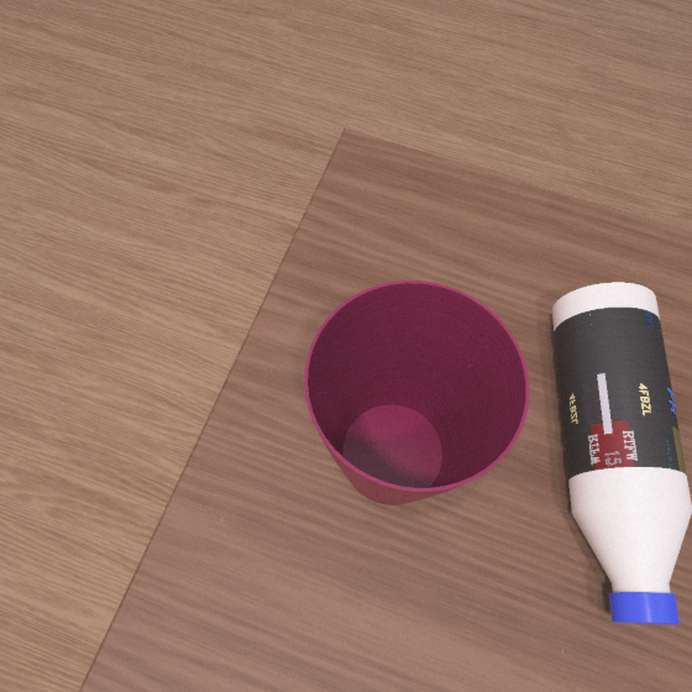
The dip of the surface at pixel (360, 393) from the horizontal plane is 82 deg.
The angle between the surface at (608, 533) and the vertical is 33 deg.
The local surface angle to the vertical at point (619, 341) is 78 deg.
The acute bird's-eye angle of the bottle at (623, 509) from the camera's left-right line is 88 deg.
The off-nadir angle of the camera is 24 deg.
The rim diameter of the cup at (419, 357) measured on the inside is 8.7 cm.
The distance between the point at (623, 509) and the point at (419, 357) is 12.1 cm.
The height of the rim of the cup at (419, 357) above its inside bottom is 11.5 cm.
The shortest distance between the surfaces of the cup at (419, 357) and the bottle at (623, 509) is 5.9 cm.
